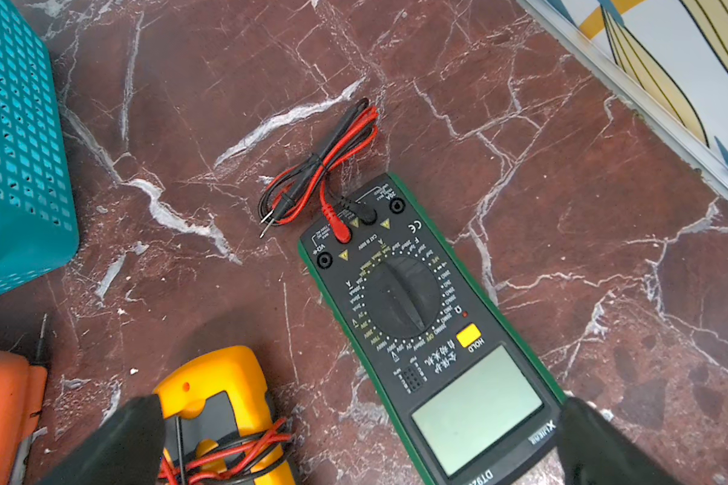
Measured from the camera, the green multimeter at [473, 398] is 225 millimeters away.
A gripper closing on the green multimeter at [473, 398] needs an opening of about 80 millimeters.
